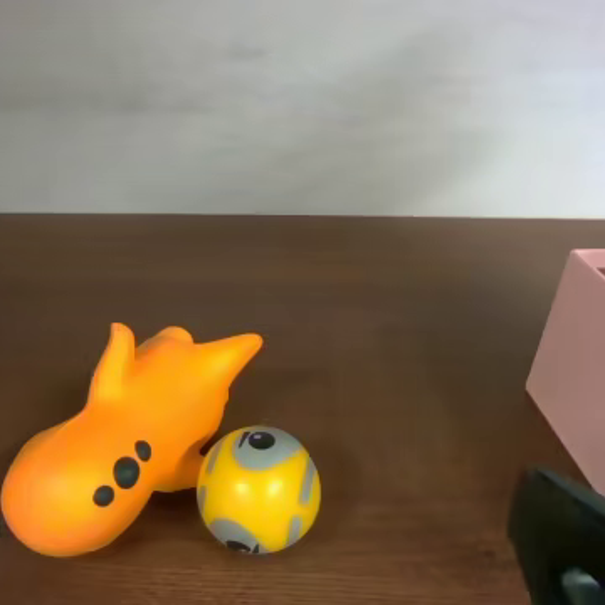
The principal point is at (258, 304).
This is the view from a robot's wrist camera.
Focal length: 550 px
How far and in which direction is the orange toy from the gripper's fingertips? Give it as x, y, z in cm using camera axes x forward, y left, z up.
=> (15.4, 6.3, -3.5)
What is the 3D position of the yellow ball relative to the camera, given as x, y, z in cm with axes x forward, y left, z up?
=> (23.4, 0.0, -7.9)
